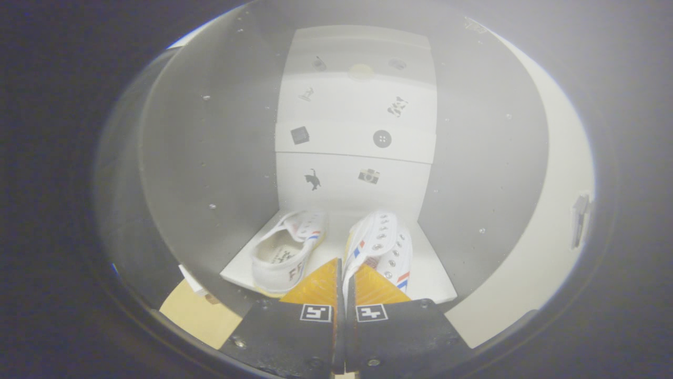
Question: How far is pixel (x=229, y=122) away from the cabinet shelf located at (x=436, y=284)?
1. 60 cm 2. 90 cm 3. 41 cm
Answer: 3. 41 cm

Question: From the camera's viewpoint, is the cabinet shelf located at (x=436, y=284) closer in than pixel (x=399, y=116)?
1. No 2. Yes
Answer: 2. Yes

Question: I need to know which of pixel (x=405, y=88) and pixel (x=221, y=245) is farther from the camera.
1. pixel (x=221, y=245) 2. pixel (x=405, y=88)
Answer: 2. pixel (x=405, y=88)

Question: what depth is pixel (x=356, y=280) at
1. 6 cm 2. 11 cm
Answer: 2. 11 cm

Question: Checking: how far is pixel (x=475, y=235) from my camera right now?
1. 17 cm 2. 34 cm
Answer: 1. 17 cm

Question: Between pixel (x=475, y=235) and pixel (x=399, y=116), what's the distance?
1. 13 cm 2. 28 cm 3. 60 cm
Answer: 2. 28 cm

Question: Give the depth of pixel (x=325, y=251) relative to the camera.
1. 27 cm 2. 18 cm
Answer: 1. 27 cm

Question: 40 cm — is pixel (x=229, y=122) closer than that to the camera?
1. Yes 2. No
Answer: 1. Yes

